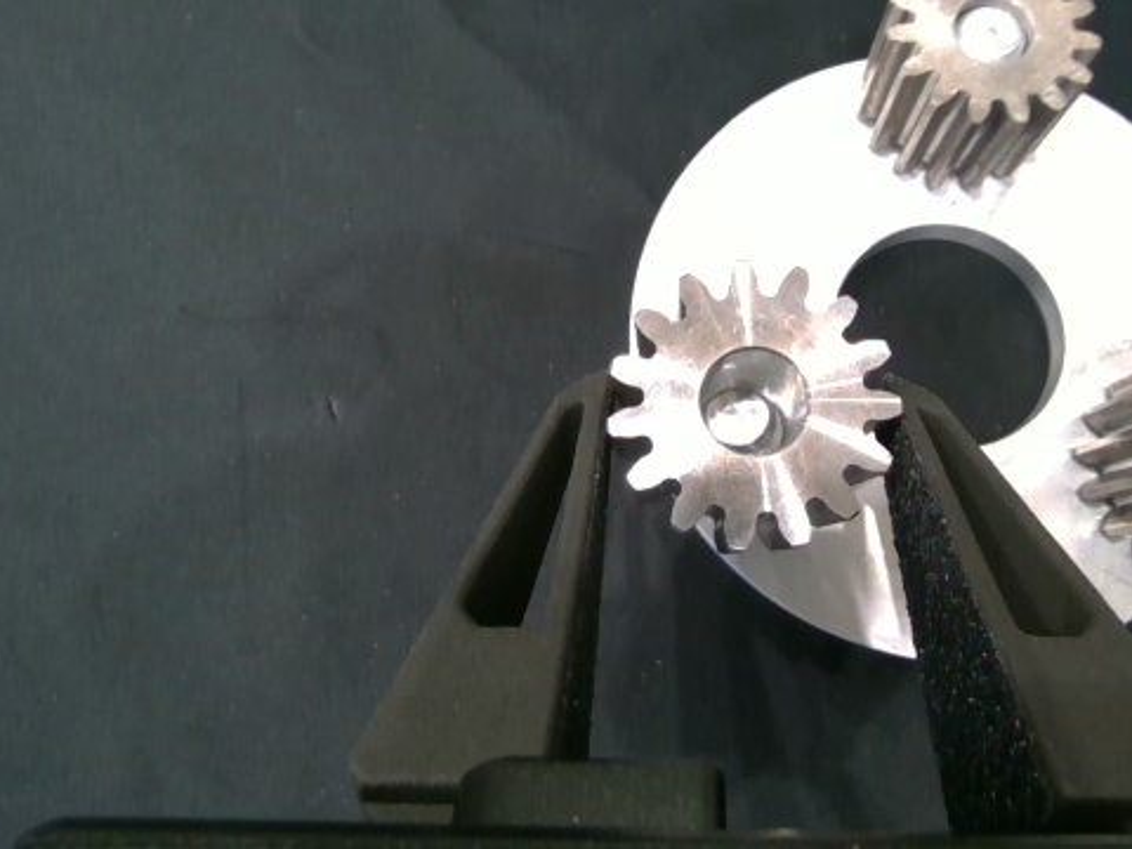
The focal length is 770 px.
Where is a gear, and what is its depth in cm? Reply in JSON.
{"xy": [975, 79], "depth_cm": 15.1}
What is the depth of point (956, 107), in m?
0.155
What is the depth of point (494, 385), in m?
0.172
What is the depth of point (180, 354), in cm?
17.2
